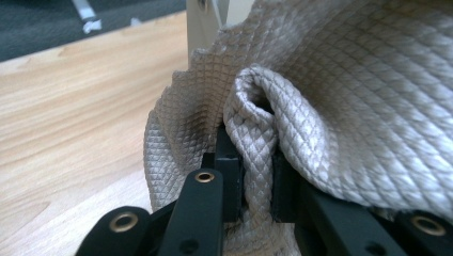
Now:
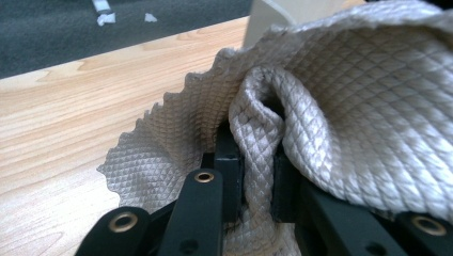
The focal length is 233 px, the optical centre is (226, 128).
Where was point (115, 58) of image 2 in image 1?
[95, 43]
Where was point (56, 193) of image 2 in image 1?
[40, 168]
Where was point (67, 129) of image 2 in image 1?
[50, 110]
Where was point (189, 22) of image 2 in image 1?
hidden
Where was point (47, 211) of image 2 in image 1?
[32, 184]
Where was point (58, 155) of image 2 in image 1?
[41, 133]
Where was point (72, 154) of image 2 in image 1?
[55, 131]
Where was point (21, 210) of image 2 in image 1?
[7, 185]
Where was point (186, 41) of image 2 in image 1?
[164, 25]
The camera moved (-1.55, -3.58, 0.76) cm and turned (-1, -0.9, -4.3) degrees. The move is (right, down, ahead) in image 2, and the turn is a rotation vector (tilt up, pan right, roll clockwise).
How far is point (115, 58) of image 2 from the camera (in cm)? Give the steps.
Same point in image 1: (95, 43)
Lens distortion: small
With the camera's turn undone = (95, 43) rotated by (1, 0.9, 4.3) degrees = (106, 30)
Parallax in y = 30 − 58 = -28 px
Pixels from centre = 30 − 128 = -98 px
Depth = (focal length × move down − pixels from centre × move ahead) / parallax = (233 × (-3.58) − (-98) × 0.76) / (-28) = (-834.14 − (-74.48)) / (-28) = -759.66 / (-28) = 27.1 cm
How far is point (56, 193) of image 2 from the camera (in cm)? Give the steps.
Same point in image 1: (40, 168)
Lens distortion: small
With the camera's turn undone = (40, 168) rotated by (1, 0.9, 4.3) degrees = (44, 150)
Parallax in y = 150 − 193 = -43 px
Pixels from centre = 150 − 128 = 22 px
Depth = (focal length × move down − pixels from centre × move ahead) / parallax = (233 × (-3.58) − 22 × 0.76) / (-43) = (-834.14 − 16.72) / (-43) = -850.86 / (-43) = 19.8 cm
